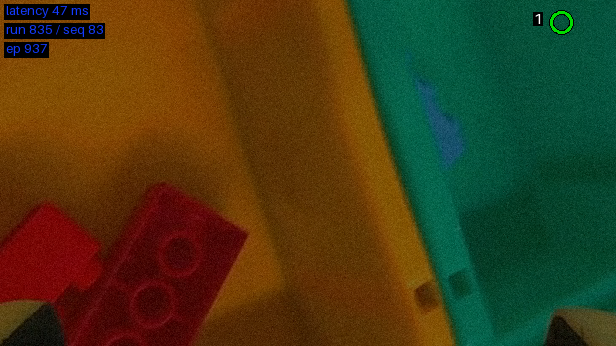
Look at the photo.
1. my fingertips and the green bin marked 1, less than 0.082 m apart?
no
